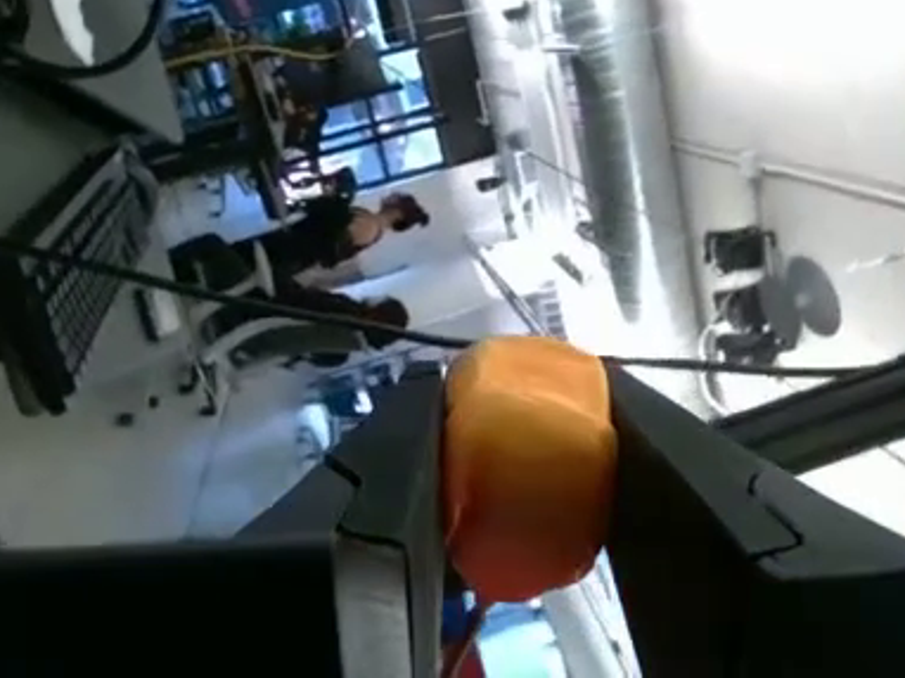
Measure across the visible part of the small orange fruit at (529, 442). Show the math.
True size ≈ 3.3 cm
Edges: (529, 337), (529, 598)
Size in pixels = 598 − 337 = 261 px
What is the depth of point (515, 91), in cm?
497.1
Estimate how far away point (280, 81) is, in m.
3.435
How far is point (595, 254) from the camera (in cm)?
472.5
